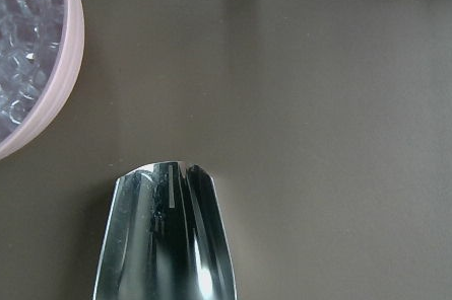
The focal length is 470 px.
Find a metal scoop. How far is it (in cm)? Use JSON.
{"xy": [164, 270], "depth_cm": 32.8}
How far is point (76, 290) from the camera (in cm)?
35.5
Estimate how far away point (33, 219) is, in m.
0.36
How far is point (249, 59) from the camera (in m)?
0.35
